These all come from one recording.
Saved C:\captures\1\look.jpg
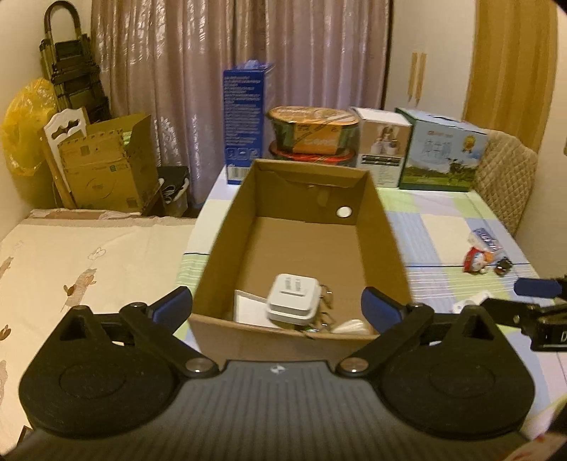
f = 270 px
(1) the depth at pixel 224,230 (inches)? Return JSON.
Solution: {"result_in": 12.7}
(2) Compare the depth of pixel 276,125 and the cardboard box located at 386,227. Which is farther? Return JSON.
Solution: {"result": "pixel 276,125"}
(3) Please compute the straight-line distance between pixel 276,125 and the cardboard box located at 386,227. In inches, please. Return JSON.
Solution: {"result_in": 13.4}
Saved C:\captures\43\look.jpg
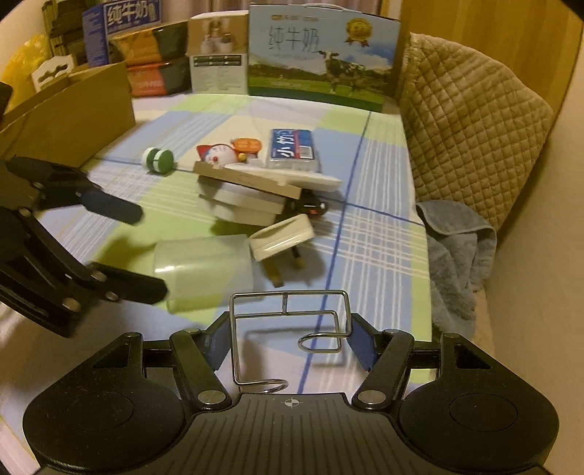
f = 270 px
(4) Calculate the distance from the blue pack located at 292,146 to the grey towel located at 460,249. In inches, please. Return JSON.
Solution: {"result_in": 19.2}
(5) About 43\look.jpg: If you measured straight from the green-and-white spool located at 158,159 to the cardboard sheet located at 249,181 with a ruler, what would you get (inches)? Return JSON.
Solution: {"result_in": 6.7}
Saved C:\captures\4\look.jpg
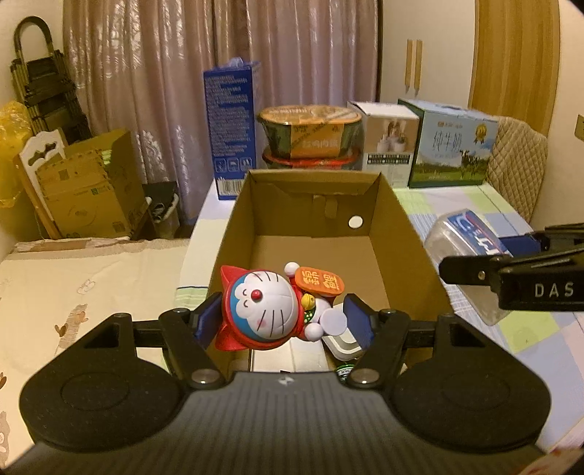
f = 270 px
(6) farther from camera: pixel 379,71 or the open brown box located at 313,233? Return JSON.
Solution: {"result": "pixel 379,71"}
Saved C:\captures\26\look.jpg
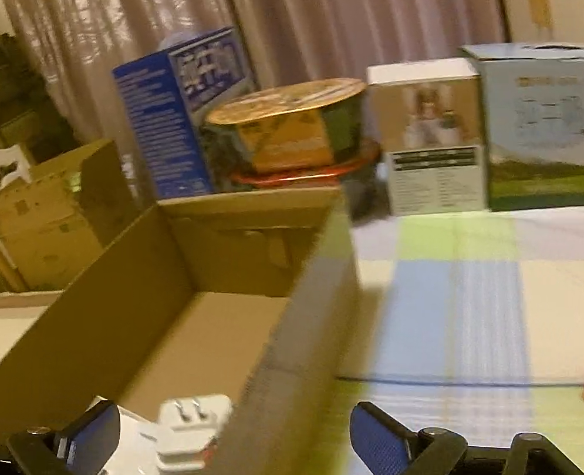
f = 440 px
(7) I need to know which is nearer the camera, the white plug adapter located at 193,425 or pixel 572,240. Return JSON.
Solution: {"result": "white plug adapter located at 193,425"}
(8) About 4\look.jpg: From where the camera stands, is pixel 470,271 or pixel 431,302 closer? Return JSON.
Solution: {"result": "pixel 470,271"}
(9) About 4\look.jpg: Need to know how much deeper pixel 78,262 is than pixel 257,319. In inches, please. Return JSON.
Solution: {"result_in": 26.9}
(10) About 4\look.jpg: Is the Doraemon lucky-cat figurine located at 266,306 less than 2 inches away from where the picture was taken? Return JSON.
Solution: {"result": false}
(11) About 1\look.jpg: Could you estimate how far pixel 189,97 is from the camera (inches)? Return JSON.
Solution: {"result_in": 55.4}
